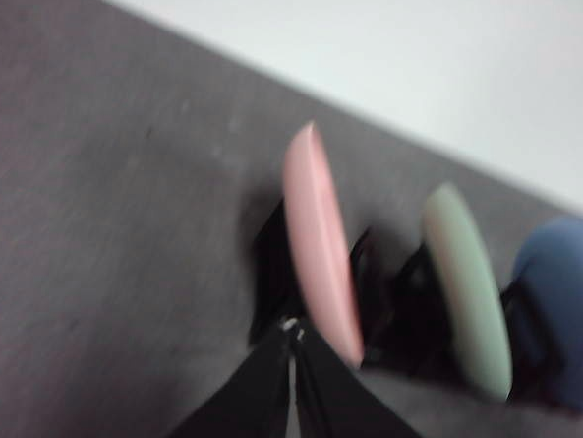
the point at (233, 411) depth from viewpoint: 7.8 cm
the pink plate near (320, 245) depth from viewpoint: 28.5 cm
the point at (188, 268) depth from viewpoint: 39.7 cm
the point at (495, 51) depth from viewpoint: 70.4 cm
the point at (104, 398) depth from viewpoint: 29.7 cm
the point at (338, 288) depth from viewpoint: 28.7 cm
